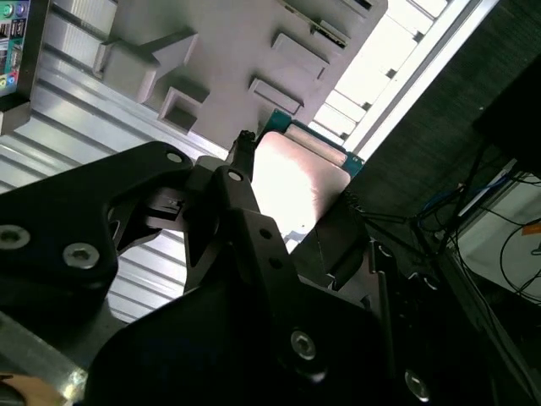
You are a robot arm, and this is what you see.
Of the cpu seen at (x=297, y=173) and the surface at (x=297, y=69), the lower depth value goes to the cpu seen at (x=297, y=173).
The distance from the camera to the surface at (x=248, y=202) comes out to 9.9 cm.
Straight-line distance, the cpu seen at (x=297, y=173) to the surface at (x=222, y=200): 5.3 cm.
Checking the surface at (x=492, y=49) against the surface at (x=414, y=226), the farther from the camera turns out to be the surface at (x=414, y=226).
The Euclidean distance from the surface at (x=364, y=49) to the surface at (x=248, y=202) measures 29.2 cm.
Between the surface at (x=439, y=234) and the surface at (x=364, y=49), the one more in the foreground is the surface at (x=364, y=49).
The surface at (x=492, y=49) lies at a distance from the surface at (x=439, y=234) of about 70.0 cm.
